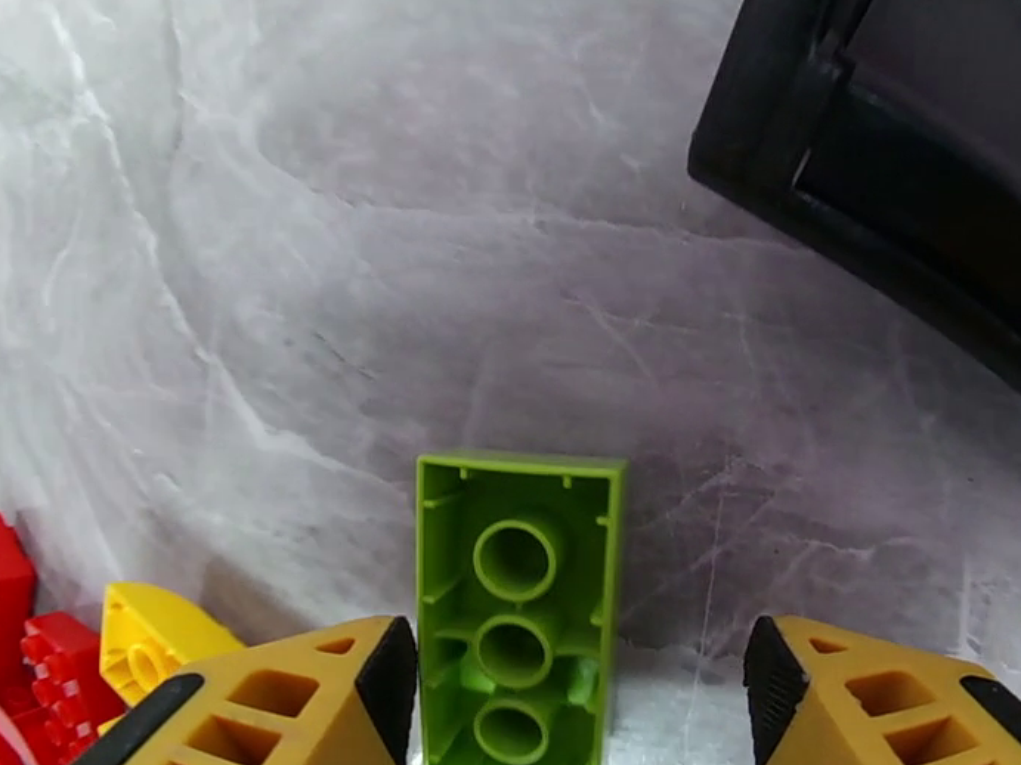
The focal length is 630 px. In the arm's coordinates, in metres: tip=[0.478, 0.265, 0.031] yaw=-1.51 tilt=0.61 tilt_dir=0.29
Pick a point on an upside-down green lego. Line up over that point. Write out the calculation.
Upside-down green lego: pixel (519, 610)
Going straight down, the gripper lands at: (590, 648)
Offset right in the picture ≈ -0.012 m
Offset up in the picture ≈ 0.007 m
Picture right, in the arm's axes = (cos(yaw), sin(yaw)) = (cos(-1.51), sin(-1.51)) = (0.061, -0.998)
Picture up, in the arm's axes = (-sin(yaw), cos(yaw)) = (0.998, 0.061)
Move = offset right * picture right + offset up * picture up = -0.012 * (0.061, -0.998) + 0.007 * (0.998, 0.061) = (0.006, 0.012) m
New position = tip + move = (0.478, 0.265) + (0.006, 0.012) = (0.484, 0.277) m
Length of the move = sqrt(0.006^2 + 0.012^2) = 0.013 m
Lined up before the move (within 0.02 m)? 0.013 < 0.02, so yes
